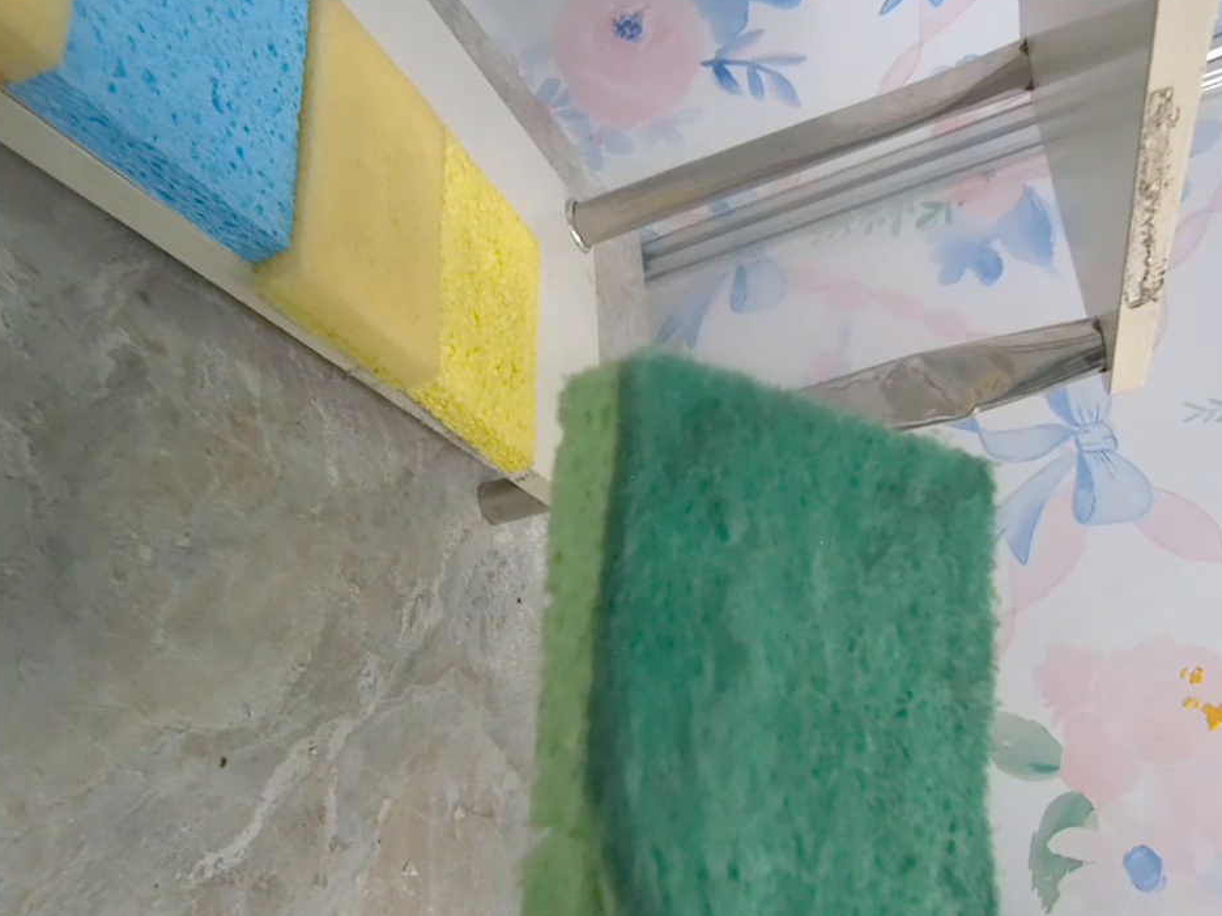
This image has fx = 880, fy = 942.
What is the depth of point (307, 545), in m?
0.37
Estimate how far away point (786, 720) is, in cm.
9.7
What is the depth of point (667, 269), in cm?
94.7
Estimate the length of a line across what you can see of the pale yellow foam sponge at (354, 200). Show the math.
Actual size ≈ 12.1 cm
Edge pixels: (350, 351), (359, 24)
Size in pixels = sqrt((359 - 350)^2 + (351 - 24)^2) = 327 px
